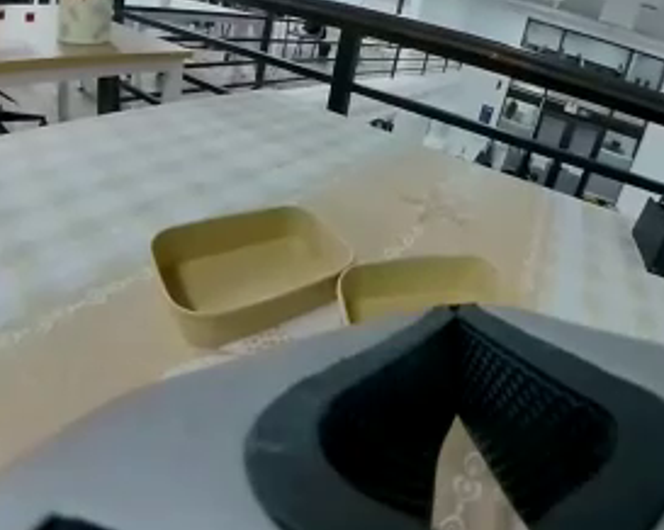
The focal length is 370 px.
Prompt: How far does the camera sit from the spot at [385, 178]? Tell me briefly.
Response: Around 59.7 cm.

Prompt: How far does the camera sit from the spot at [156, 10]? Tell me briefly.
Response: Around 171.0 cm.

Prompt: How far does the camera sit from the spot at [653, 100]? Tell me briefly.
Response: Around 56.4 cm.

